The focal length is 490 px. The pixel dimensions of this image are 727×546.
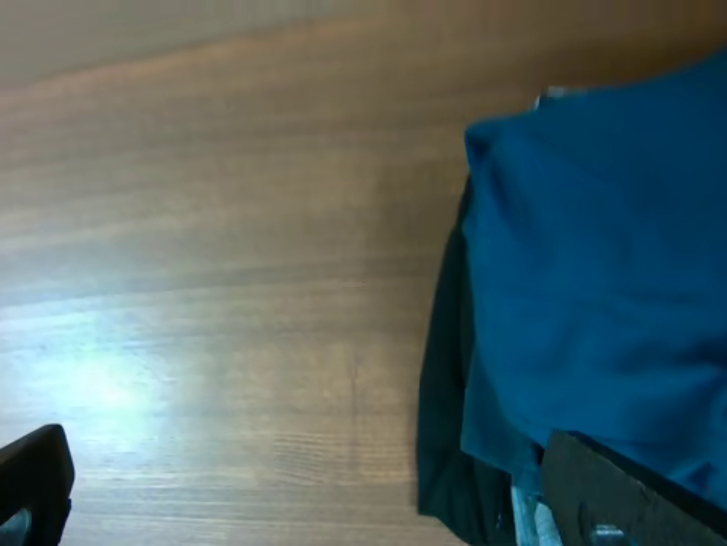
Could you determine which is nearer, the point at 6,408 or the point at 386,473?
the point at 386,473

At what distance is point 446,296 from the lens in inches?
13.96

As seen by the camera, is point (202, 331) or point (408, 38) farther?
point (408, 38)

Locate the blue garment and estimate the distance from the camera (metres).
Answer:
[626, 260], 0.231 metres

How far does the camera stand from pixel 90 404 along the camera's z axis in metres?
0.375

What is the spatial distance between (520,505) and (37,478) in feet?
0.878

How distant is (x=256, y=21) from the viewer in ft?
1.399

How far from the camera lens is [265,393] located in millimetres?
362

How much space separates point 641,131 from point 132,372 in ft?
1.231

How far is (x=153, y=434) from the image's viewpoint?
364 millimetres

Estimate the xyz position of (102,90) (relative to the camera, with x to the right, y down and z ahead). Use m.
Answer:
(-0.251, -0.175, 0.447)

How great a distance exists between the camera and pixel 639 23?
1.313ft

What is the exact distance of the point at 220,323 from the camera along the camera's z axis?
38.0cm

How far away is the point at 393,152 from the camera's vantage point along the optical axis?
39.8 centimetres

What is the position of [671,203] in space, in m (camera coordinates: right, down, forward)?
(0.140, -0.032, 0.237)

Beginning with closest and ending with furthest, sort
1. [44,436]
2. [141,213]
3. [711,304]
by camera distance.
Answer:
1. [44,436]
2. [711,304]
3. [141,213]

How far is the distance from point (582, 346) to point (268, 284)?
0.230 m

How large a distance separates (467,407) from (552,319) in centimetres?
8.3
